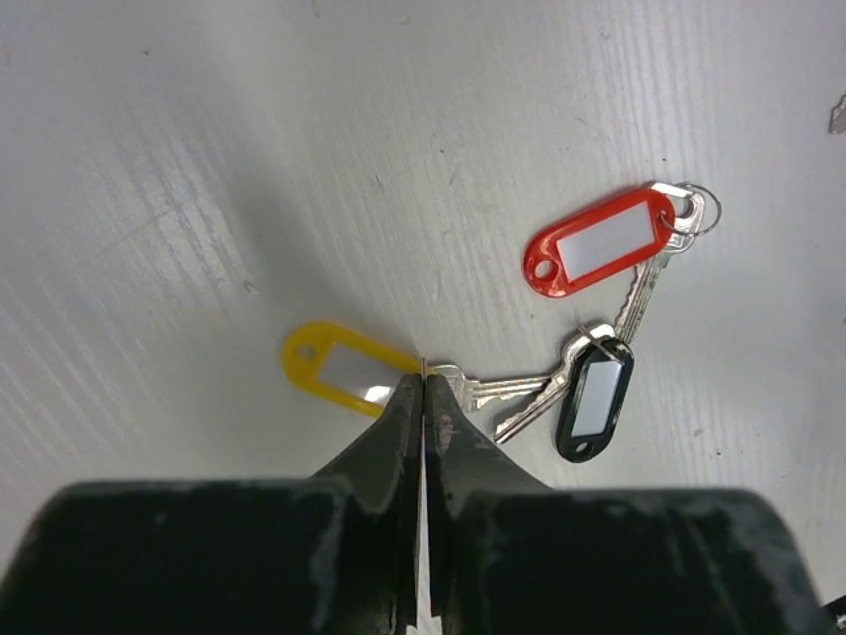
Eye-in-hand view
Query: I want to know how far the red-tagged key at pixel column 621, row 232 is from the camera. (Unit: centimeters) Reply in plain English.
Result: I'd estimate 15.3 centimeters.
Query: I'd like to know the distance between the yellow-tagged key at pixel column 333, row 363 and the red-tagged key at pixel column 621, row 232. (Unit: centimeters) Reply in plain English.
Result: Roughly 9.3 centimeters in a straight line.
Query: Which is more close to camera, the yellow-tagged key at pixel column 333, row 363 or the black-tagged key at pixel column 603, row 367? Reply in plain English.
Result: the yellow-tagged key
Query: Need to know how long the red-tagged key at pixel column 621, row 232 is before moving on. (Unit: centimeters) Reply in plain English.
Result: Somewhere around 4.9 centimeters.
